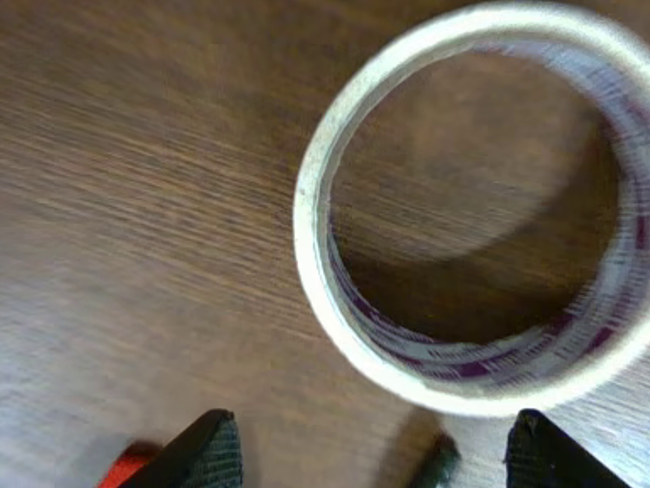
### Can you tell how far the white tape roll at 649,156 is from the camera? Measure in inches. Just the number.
4.8

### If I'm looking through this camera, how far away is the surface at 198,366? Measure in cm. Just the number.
15.5

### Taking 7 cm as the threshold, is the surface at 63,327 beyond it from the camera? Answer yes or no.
yes

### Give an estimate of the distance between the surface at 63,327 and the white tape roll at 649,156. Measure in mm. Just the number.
154

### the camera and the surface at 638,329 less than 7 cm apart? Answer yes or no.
no

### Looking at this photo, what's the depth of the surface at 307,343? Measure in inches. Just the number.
6.0

